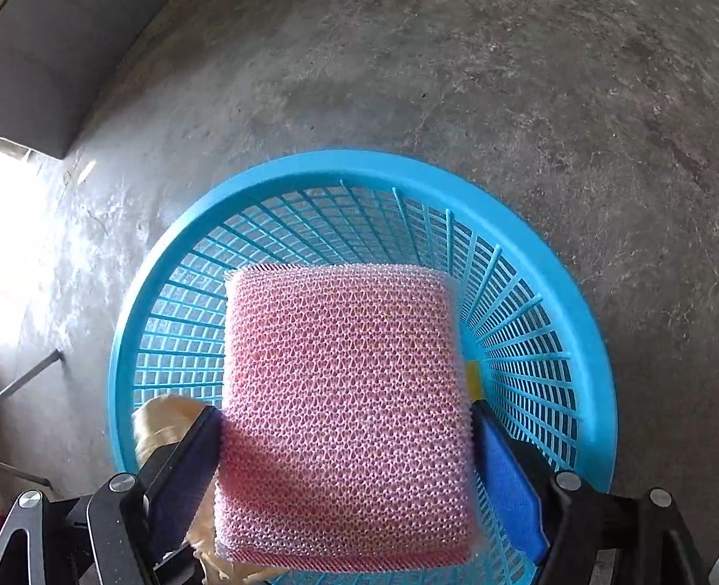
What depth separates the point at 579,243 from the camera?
11.46 inches

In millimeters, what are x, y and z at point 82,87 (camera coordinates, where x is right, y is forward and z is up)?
(-671, 588, 527)

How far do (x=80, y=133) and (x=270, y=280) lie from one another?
92.1cm

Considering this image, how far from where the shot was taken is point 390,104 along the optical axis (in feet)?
1.223

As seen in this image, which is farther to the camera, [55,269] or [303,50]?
[55,269]

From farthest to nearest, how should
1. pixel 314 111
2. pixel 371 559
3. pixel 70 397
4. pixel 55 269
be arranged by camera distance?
pixel 55 269 → pixel 70 397 → pixel 314 111 → pixel 371 559

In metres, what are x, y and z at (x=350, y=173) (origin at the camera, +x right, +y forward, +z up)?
(-0.003, 0.136, 0.046)

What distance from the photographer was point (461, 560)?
0.277 feet

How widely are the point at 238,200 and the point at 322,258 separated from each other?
0.075 m

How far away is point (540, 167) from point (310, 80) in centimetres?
30.1

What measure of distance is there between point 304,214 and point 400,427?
115mm

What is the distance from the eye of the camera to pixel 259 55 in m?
0.454

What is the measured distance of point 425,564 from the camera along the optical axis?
84 millimetres

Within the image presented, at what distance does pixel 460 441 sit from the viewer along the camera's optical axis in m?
0.094

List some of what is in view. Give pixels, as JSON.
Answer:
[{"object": "round blue mesh basket", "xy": [589, 333]}]

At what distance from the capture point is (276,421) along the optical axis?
0.099m

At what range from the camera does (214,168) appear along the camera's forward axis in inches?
17.25

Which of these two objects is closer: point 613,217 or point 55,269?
point 613,217
